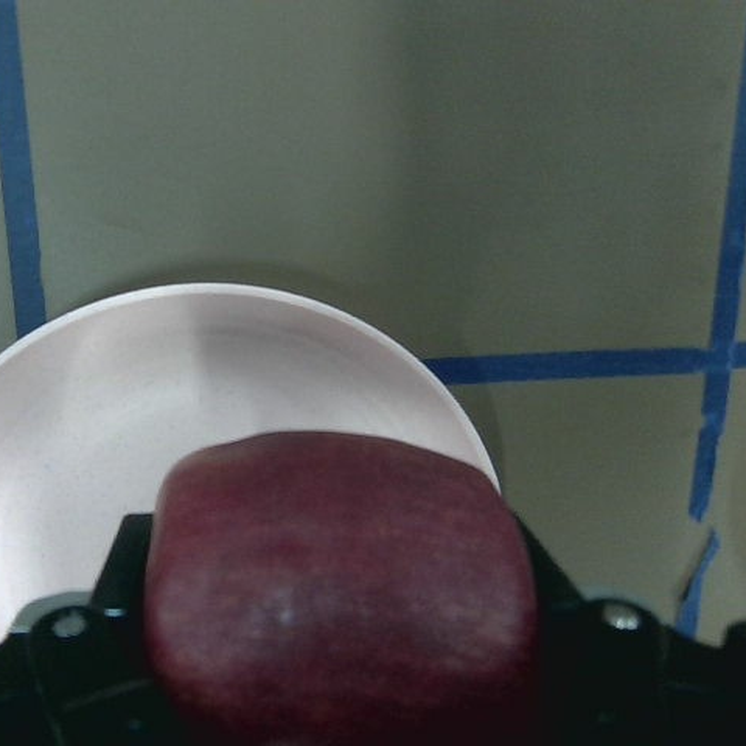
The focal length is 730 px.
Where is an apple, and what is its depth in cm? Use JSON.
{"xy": [338, 599], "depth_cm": 11.2}
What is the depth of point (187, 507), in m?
0.13
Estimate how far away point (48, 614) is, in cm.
10.9
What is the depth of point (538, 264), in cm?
24.7
